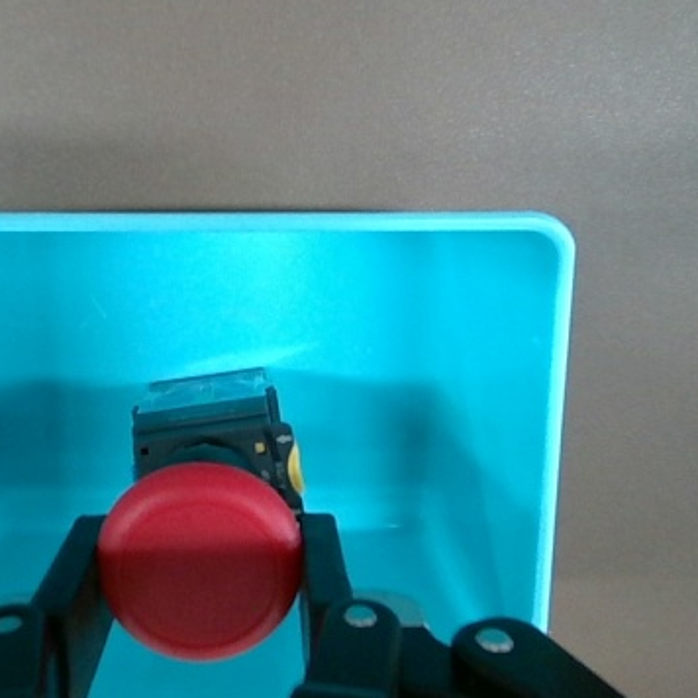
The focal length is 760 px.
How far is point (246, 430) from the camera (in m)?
0.169
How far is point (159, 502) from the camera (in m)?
0.137
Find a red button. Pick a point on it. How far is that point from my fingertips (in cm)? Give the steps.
Where the fingertips would meet: at (205, 558), depth ≈ 16.4 cm
Red button: at (202, 563), depth ≈ 13.8 cm
Ahead = object depth − fingertip depth = 13.8 − 16.4 = -2.6 cm
Right of the fingertips ≈ 0.1 cm
Down from the fingertips ≈ -0.9 cm
Straight-line distance = √(ahead² + right² + down²) = √((-2.6)² + 0.1² + (-0.9)²) = 2.8 cm
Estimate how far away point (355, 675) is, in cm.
9.8
